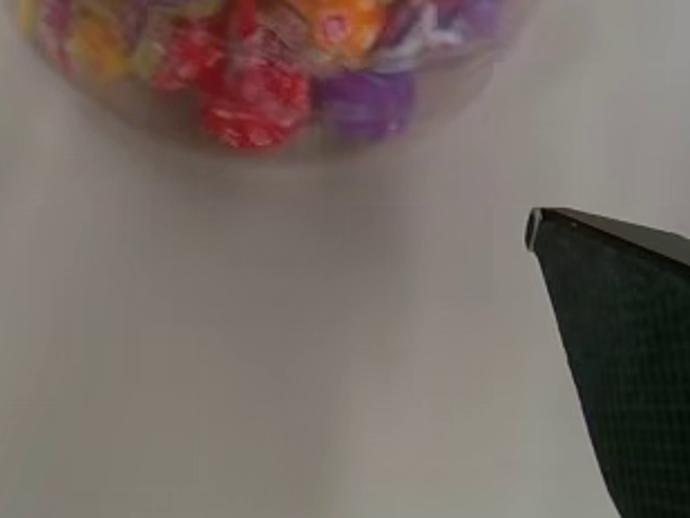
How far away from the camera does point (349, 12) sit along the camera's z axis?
0.144m

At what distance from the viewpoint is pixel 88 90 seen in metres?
0.177

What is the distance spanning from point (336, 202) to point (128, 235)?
4.3cm

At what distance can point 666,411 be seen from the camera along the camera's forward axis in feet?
0.270

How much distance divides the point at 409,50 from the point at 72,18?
0.064 meters

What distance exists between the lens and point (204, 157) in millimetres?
182

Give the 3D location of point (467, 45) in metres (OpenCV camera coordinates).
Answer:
(0.023, -0.041, 0.172)

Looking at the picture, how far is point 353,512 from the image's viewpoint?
6.03 inches

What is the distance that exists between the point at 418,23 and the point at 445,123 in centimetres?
4.8

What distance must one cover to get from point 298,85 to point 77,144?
5.0cm

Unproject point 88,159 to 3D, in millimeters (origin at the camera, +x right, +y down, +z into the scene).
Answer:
(-53, -20, 175)

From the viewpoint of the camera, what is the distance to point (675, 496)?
8.1 centimetres

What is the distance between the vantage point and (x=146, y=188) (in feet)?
0.577

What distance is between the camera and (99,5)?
15.2 cm

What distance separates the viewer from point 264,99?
0.163m

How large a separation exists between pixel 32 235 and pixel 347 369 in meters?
0.064

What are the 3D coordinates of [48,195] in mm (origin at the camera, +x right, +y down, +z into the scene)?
(-59, -12, 169)
